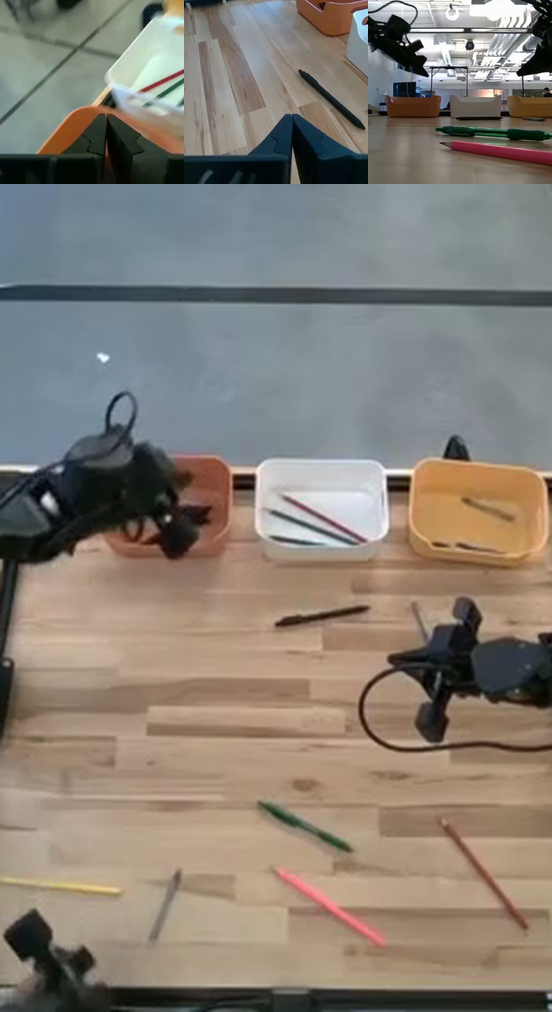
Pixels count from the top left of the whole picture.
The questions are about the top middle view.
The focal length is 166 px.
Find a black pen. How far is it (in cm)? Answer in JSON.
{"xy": [330, 100], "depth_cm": 26.1}
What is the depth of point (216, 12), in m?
0.47
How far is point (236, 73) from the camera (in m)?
0.30
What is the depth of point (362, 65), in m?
0.30
